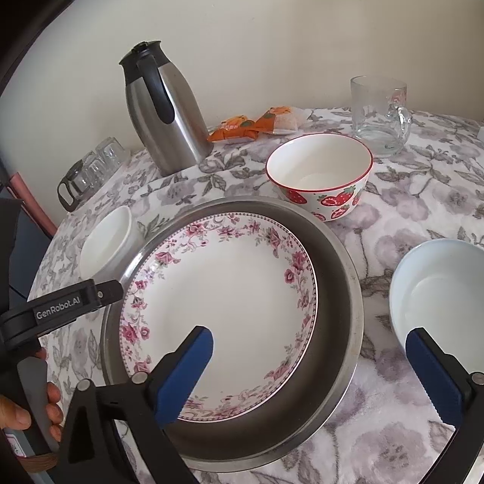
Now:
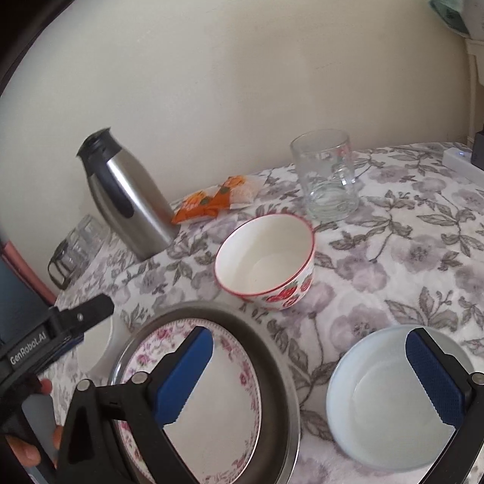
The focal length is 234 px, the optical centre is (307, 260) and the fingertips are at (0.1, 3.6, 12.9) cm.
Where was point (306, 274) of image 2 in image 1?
[362, 186]
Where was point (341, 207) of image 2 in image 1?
[388, 145]
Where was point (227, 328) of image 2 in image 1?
[279, 220]
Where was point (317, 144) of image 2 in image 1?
[377, 83]
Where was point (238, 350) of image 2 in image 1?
[289, 242]
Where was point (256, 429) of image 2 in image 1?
[307, 327]
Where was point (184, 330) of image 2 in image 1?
[222, 226]
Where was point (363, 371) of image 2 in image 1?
[418, 279]
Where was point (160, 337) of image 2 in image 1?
[190, 233]
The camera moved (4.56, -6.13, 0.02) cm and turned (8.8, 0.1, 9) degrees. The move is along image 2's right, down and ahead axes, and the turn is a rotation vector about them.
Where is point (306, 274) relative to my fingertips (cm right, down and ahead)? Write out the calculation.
Same point in image 1: (362, 186)
Lens distortion: too large to triangulate
Estimated depth ≈ 23.1 cm
Right of the camera = (x - centre x) × depth / focal length = (306 - 307) × 23.1 / 234 = -0.1 cm
Down from the camera = (y - centre y) × depth / focal length = (274 - 260) × 23.1 / 234 = 1.4 cm
Offset = (right, down, depth) - fingertips = (-0.1, 1.4, 23.1) - (0.1, 3.6, 12.9) = (-0.2, -2.2, 10.2) cm
Between the fingers? no
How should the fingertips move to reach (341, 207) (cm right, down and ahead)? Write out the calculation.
Same point in image 1: (388, 145)
Lens distortion: too large to triangulate
Estimated depth ≈ 31.7 cm
Right of the camera ≈ 4.7 cm
Down from the camera ≈ -7.3 cm
Offset = (right, down, depth) - fingertips = (4.7, -7.3, 31.7) - (0.1, 3.6, 12.9) = (4.6, -10.9, 18.8) cm
Between the fingers? no
